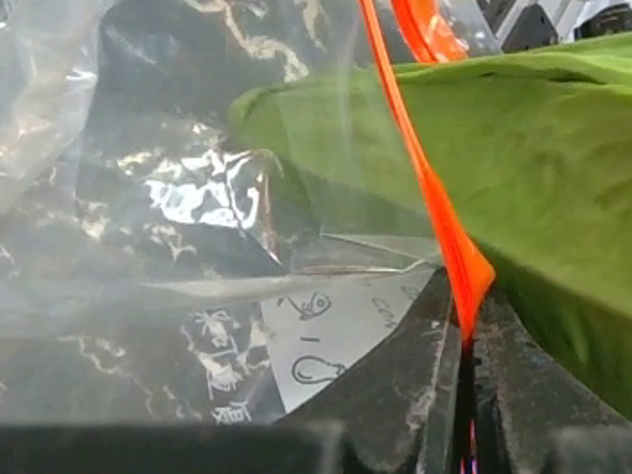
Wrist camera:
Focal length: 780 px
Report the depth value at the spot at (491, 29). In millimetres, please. 566 mm
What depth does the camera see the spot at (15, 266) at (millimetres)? 336 mm
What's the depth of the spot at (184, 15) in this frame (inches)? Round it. 15 in
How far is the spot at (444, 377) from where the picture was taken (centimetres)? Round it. 9 cm
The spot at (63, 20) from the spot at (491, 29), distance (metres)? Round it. 0.32 m
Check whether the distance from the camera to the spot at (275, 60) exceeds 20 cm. yes
